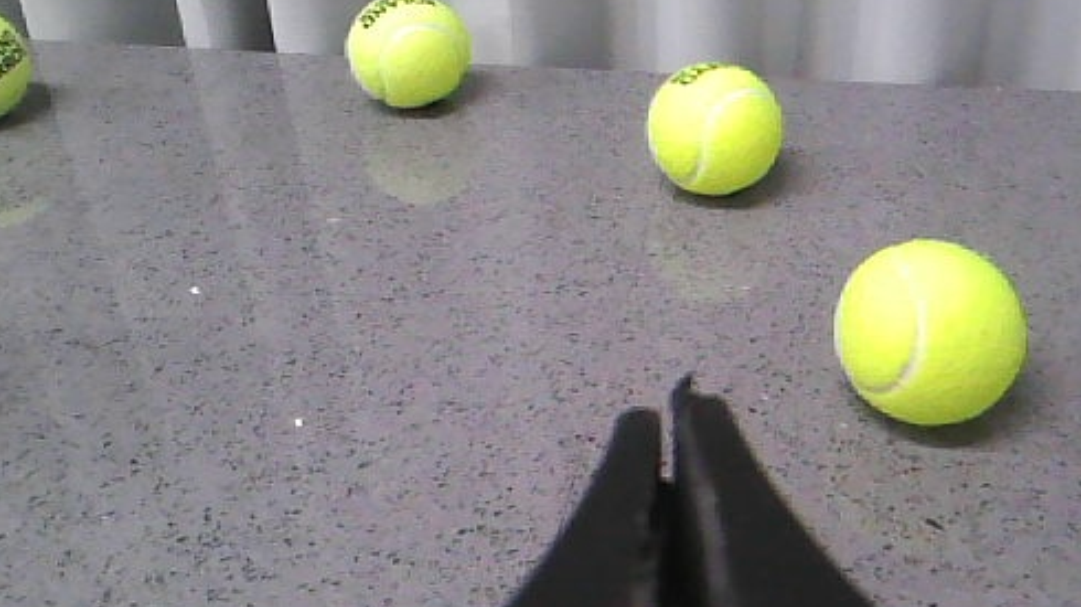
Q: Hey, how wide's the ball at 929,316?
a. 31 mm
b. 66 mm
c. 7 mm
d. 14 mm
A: b.
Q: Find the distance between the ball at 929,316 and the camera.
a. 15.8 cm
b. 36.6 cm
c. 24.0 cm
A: b.
